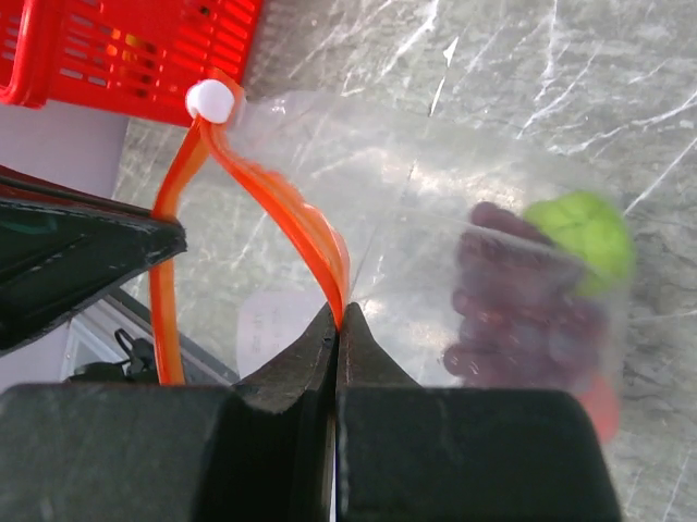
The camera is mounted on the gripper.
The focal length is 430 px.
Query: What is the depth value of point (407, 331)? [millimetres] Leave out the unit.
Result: 416
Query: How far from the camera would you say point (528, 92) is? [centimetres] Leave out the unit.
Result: 36.3
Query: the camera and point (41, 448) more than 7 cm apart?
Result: No
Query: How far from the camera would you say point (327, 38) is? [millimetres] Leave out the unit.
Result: 474
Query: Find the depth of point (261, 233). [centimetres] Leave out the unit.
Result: 51.8
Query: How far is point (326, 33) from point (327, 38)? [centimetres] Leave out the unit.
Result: 0.7
